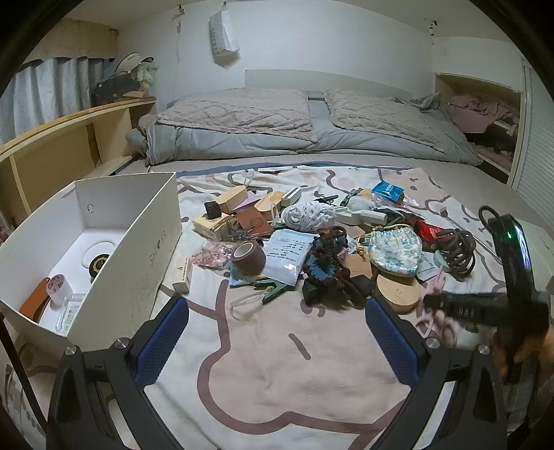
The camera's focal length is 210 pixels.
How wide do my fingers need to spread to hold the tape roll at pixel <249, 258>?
approximately 1.5 in
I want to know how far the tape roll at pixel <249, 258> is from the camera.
approximately 10.1 in
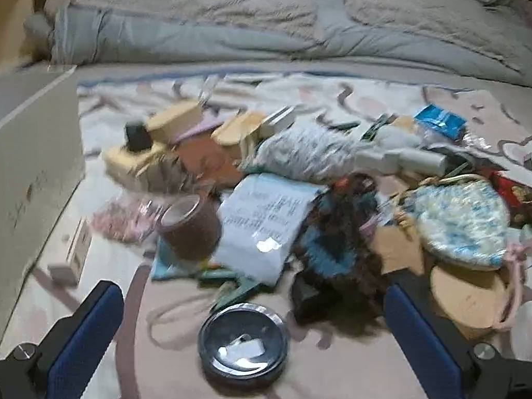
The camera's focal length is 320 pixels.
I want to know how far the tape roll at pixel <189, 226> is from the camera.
approximately 7.6 in
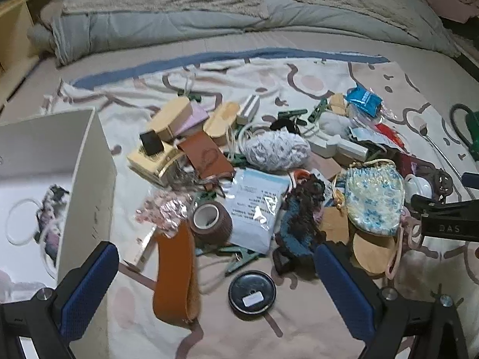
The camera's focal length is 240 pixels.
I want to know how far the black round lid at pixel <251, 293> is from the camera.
approximately 8.3 in
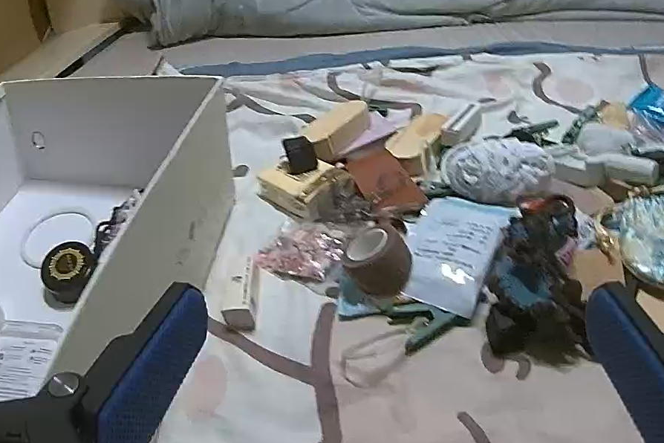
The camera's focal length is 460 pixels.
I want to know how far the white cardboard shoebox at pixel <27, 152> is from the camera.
approximately 14.2 in
